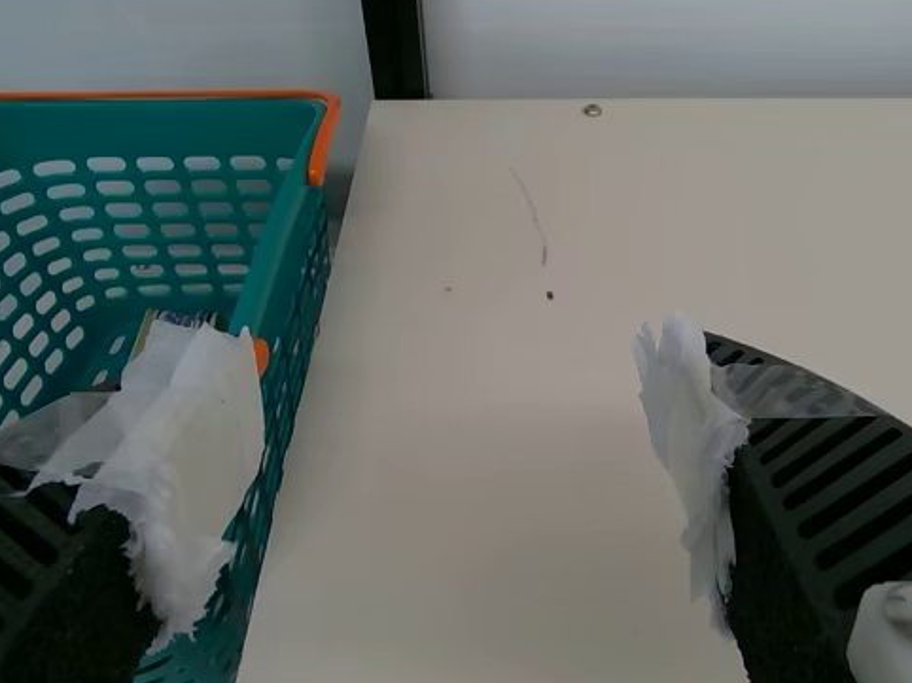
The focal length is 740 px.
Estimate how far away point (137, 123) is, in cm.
51.0
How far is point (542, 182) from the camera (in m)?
0.504
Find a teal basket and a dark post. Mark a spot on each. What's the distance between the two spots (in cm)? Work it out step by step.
Teal basket: at (296, 301), depth ≈ 37.7 cm
Dark post: at (390, 10), depth ≈ 53.8 cm
Gap across the image ≈ 22.6 cm
Depth gap = 53.8 - 37.7 = 16.1 cm
Total distance = sqrt(gap across the image^2 + depth gap^2) = sqrt(22.6^2 + 16.1^2) = 27.7 cm
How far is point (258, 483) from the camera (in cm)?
32.5
